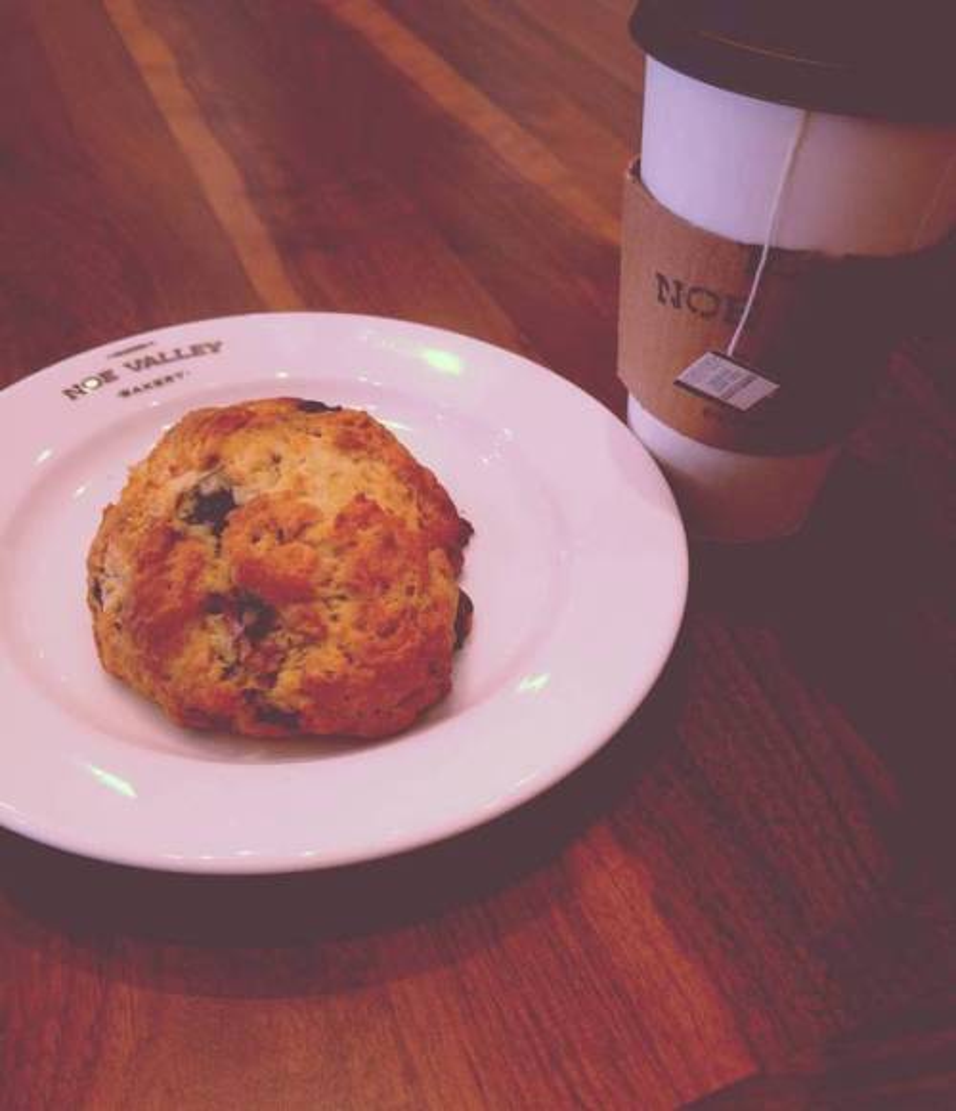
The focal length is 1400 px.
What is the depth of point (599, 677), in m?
0.394
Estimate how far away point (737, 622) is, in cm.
44.5
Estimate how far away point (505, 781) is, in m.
0.368
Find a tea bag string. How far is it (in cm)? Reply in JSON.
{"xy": [771, 226], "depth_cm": 39.0}
